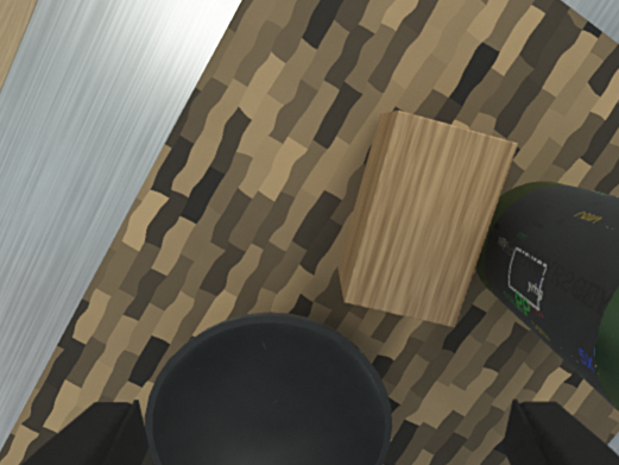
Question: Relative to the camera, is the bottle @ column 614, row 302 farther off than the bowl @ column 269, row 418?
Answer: No

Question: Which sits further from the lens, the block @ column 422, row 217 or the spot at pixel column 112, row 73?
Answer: spot at pixel column 112, row 73

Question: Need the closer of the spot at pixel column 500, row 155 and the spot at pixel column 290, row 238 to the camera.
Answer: spot at pixel column 500, row 155

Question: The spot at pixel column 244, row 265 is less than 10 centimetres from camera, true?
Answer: No

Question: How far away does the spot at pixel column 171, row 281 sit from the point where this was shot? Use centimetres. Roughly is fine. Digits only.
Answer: 21

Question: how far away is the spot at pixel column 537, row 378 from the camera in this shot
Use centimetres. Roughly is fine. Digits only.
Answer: 22

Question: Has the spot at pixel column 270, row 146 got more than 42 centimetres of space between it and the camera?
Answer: No

